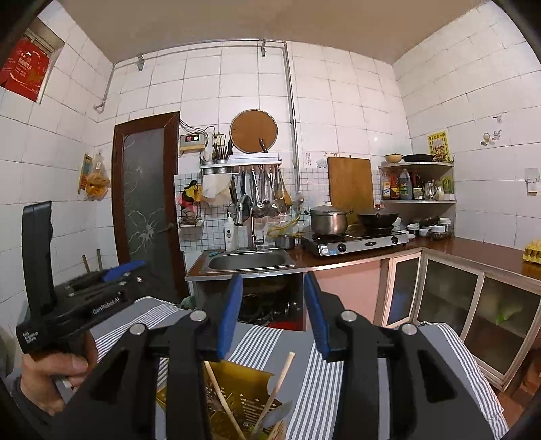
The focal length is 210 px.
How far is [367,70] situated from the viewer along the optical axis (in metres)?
1.610

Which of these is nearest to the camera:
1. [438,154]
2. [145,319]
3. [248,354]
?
[248,354]

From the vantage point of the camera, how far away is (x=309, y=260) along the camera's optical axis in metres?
1.162

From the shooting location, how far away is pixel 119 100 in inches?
50.42

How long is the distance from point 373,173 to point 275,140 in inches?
36.82

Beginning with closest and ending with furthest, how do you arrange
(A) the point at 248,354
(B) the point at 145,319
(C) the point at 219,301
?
(C) the point at 219,301 < (A) the point at 248,354 < (B) the point at 145,319

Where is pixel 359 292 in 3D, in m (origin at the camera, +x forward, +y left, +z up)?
(1.184, -0.561, -0.444)

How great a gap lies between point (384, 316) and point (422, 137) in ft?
5.670

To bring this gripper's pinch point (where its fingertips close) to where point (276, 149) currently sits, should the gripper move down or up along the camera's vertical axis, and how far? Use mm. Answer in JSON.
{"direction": "up", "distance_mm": 604}

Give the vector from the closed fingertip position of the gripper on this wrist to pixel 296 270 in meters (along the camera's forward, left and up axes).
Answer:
(0.910, -0.127, -0.210)

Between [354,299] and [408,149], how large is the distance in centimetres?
164.6

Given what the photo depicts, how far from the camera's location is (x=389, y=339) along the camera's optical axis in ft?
0.215

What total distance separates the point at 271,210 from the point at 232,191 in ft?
1.006

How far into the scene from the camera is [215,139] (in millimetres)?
1441

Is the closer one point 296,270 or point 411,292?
point 296,270

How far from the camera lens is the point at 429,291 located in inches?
43.48

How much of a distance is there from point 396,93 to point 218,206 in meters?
2.232

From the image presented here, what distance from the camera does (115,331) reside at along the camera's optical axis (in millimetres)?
417

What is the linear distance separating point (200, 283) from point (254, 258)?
1.307ft

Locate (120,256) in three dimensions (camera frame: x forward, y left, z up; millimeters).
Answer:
(1441, 1296, -289)

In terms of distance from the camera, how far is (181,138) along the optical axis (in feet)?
4.567

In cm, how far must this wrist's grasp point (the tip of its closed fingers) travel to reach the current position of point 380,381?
37.4

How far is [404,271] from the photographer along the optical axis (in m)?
1.178

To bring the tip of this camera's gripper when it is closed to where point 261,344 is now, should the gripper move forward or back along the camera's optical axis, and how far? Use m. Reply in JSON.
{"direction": "forward", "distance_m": 0.319}

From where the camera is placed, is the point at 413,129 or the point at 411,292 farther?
the point at 413,129

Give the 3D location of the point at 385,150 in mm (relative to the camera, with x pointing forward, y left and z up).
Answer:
(1697, -1099, 692)

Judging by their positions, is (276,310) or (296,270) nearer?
(296,270)
